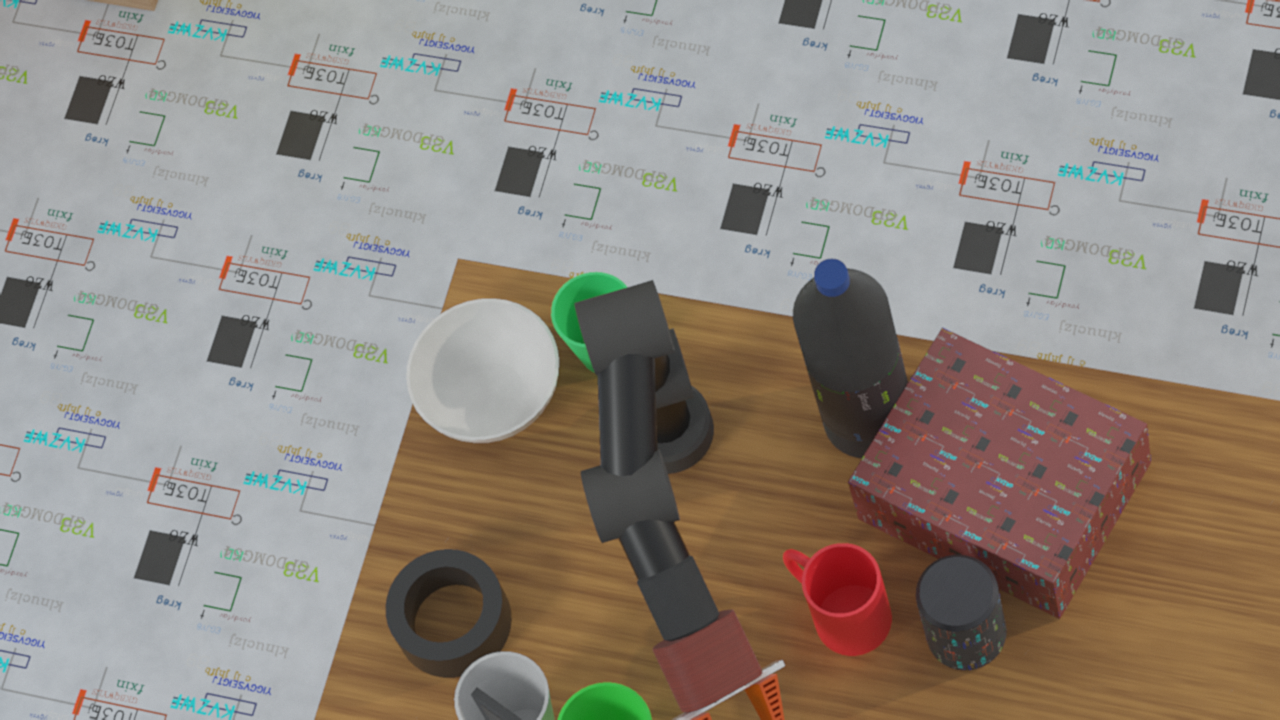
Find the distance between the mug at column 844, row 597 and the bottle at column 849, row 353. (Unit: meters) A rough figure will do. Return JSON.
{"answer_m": 0.3}
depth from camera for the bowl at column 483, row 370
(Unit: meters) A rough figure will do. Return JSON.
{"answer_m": 3.6}
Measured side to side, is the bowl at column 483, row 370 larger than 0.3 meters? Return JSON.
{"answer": false}
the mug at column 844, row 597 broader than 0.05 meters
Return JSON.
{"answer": true}
